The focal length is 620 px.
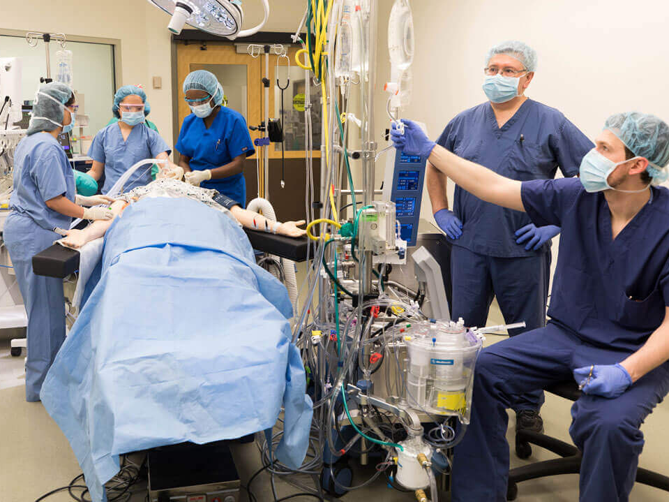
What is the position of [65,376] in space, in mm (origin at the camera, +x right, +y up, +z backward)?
(-749, -350, -1735)

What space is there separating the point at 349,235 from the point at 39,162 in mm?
1410

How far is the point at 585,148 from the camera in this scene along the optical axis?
223 cm

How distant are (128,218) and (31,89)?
4.61 m

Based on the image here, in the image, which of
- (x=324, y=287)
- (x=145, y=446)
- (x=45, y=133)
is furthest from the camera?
(x=45, y=133)

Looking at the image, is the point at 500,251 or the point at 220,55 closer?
the point at 500,251

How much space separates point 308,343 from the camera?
7.02 feet

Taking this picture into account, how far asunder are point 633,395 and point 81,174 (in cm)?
285

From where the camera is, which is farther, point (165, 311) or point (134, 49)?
point (134, 49)

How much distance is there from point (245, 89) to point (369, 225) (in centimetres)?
468

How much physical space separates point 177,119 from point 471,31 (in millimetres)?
3016

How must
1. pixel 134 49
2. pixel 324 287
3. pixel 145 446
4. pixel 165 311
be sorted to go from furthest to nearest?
pixel 134 49
pixel 324 287
pixel 165 311
pixel 145 446

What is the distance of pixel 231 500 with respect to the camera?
5.79ft

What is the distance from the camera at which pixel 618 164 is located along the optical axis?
1.62 m

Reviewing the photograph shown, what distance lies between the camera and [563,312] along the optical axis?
1.83 metres

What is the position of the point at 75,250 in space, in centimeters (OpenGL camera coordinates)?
(-92, 0, -222)

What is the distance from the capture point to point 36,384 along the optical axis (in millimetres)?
2629

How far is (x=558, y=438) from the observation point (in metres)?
2.37

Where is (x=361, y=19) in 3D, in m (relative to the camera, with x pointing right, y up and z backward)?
(0.07, 0.63, -1.70)

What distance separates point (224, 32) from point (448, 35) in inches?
115

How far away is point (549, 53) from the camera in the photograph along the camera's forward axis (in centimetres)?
350

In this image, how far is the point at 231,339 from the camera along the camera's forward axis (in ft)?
5.11

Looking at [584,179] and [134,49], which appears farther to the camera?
[134,49]
